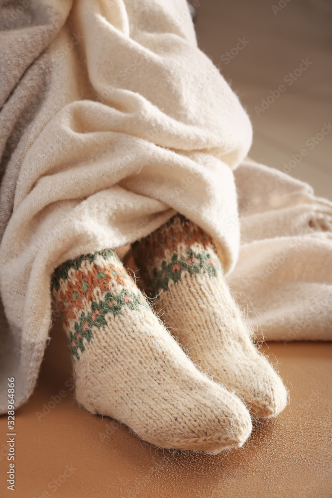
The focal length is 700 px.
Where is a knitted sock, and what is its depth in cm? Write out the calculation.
Pixel: (206, 313)
Edge pixels: (155, 231), (272, 416)
Apparent span = √((272 - 155)² + (416 - 231)²) = 219 px
Physical span ≈ 25.0 cm
Depth = focal length × physical span / apparent span = 700 × 25.0 / 219 = 79.9 cm
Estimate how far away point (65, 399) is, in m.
0.788
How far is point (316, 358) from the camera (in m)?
0.846
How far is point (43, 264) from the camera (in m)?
0.751
